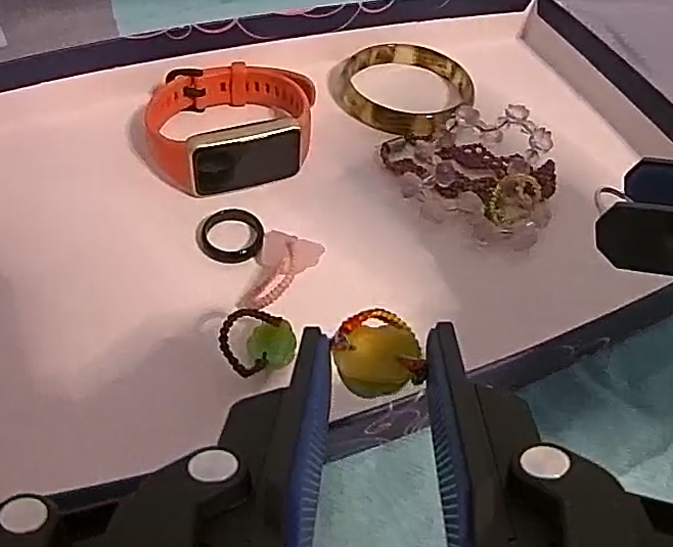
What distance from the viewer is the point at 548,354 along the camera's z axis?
176 mm

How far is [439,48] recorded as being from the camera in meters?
0.306

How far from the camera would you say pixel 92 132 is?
0.816ft

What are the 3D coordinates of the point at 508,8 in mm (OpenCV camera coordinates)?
(93, -142, 310)

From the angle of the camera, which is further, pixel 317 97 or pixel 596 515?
pixel 317 97

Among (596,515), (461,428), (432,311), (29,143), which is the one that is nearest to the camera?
(596,515)

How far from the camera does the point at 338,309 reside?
207 millimetres

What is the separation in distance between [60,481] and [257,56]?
199 mm

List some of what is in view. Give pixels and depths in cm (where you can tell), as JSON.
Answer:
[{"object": "yellow-green bead pendant", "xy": [374, 370], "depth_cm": 12.7}, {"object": "amber bangle", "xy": [405, 84]}, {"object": "orange smartwatch", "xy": [231, 135], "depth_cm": 21.7}, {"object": "pink tassel", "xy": [282, 268], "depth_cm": 20.5}, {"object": "black ring", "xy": [231, 237]}, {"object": "dark cord", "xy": [262, 345]}]

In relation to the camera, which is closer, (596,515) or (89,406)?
(596,515)

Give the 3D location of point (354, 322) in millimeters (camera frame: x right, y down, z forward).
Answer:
(4, 10, 130)

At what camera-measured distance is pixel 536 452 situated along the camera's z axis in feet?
0.272

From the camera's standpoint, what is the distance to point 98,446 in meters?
0.169

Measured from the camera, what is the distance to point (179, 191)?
0.232m

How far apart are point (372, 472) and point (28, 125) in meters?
0.201

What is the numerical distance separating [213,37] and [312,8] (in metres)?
0.048

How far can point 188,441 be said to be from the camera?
174mm

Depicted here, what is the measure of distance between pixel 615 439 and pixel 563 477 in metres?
0.124
